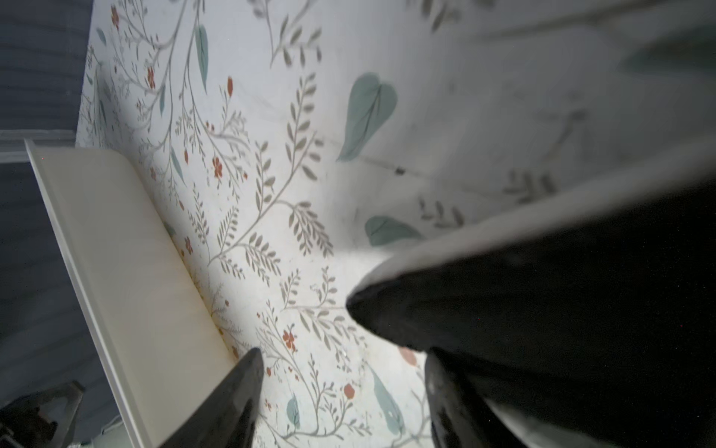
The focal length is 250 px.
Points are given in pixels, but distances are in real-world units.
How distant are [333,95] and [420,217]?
53 mm

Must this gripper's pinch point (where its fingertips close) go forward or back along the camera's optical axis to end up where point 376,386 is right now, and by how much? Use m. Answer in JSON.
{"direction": "forward", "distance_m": 0.021}

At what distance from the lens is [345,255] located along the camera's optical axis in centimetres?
10.9

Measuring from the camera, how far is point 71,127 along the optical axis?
0.533 m

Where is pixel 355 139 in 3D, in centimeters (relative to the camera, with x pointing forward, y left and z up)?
(9.3, -0.3, 2.8)

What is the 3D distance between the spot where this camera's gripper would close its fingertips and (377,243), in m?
0.043

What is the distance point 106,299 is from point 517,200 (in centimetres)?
25.4

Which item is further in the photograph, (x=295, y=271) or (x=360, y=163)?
(x=295, y=271)

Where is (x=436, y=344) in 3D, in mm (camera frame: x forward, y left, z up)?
(88, -32, -41)

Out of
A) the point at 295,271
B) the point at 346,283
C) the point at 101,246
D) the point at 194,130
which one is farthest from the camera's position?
the point at 101,246

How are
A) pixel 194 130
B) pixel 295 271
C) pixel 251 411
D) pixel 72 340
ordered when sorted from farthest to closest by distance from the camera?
1. pixel 72 340
2. pixel 194 130
3. pixel 295 271
4. pixel 251 411

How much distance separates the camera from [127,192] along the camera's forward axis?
0.245 m

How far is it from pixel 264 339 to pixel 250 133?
131 millimetres

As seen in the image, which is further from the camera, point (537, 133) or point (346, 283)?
point (346, 283)

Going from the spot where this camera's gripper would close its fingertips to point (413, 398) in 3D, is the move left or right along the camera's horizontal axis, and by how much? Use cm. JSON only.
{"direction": "right", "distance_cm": 2.7}

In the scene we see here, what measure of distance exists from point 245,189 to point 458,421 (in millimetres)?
139

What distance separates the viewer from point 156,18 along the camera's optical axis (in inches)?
6.60

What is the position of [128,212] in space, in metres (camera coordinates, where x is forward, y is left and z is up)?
(0.233, 0.202, 0.006)

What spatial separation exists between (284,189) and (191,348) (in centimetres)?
16.1

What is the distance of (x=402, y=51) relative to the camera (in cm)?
7.5

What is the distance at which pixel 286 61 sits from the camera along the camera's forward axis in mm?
105

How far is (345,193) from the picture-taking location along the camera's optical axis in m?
0.101

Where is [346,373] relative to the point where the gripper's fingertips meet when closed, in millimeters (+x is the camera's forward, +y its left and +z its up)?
(33, 1, -22)

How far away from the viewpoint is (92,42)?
0.272 meters

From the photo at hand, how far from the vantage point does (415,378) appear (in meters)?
0.101

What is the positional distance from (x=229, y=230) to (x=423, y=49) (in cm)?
15.3

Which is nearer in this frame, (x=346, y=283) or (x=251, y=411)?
(x=251, y=411)
